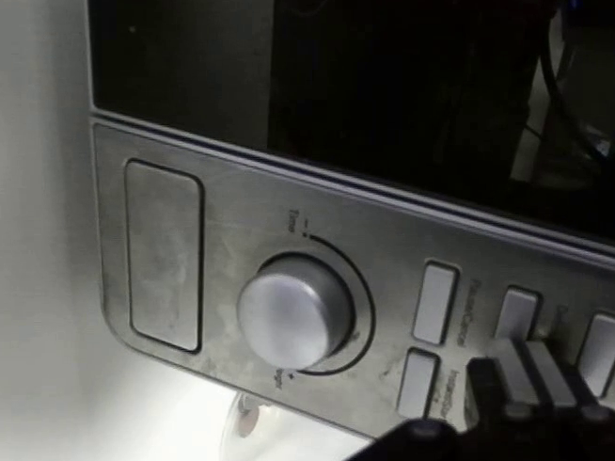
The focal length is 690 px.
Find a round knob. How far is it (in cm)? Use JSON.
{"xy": [295, 301], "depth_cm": 18.2}
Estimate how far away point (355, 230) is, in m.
0.180
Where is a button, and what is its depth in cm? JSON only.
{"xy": [437, 287], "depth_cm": 17.8}
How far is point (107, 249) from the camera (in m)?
0.215
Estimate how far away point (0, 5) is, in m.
0.177
